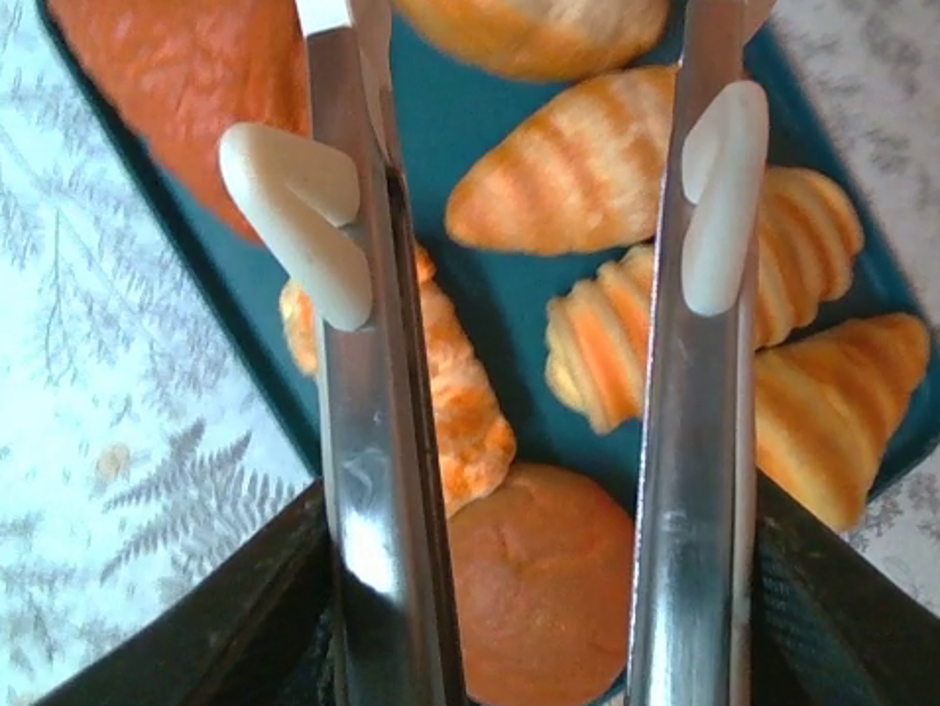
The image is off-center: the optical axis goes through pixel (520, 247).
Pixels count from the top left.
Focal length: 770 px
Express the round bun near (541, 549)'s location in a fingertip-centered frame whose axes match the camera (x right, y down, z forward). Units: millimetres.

(6, 79, 185)

